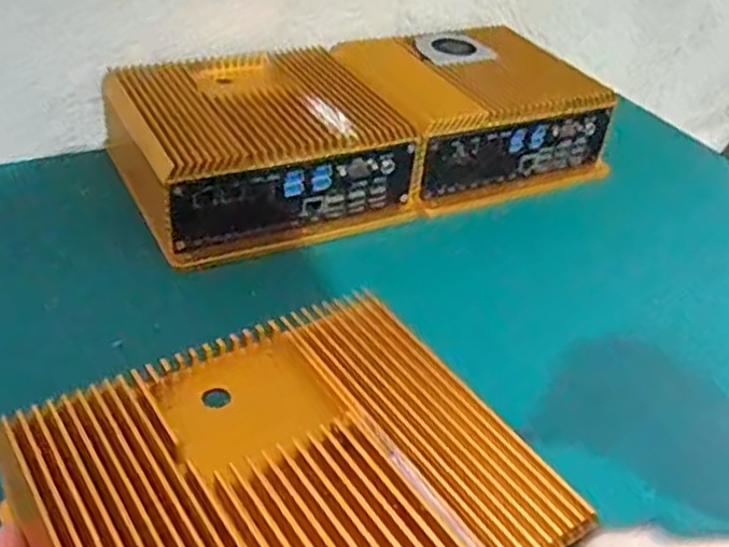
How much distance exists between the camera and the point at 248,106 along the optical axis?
0.543m

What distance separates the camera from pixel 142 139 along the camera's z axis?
0.498 m

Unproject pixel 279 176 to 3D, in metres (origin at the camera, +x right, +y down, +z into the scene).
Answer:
(-0.055, -0.063, 0.502)

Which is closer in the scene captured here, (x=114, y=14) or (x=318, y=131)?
(x=318, y=131)

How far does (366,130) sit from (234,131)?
3.51 inches

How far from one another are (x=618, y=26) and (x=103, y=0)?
52.0 centimetres

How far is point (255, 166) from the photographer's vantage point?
481mm

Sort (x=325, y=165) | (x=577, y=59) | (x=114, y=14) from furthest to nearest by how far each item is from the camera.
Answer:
1. (x=577, y=59)
2. (x=114, y=14)
3. (x=325, y=165)

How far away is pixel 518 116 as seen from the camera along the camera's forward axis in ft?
1.899

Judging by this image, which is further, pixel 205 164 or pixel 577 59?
pixel 577 59

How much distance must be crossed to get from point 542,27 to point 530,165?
210mm

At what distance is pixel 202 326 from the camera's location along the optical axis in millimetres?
658

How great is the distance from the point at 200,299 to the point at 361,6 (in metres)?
0.285

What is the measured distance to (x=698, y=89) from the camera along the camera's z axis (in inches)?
36.53

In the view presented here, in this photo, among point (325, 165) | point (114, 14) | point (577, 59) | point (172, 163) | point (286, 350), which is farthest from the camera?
point (577, 59)

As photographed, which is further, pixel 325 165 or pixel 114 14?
pixel 114 14

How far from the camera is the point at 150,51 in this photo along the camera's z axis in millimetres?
595

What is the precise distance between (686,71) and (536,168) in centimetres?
39.6

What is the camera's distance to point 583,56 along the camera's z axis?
0.795m

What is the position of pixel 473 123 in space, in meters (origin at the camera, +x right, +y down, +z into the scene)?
(0.079, -0.109, 0.562)

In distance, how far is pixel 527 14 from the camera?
0.737 metres

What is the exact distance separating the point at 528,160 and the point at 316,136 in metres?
0.191

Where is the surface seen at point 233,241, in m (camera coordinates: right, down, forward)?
(-0.087, -0.021, 0.513)
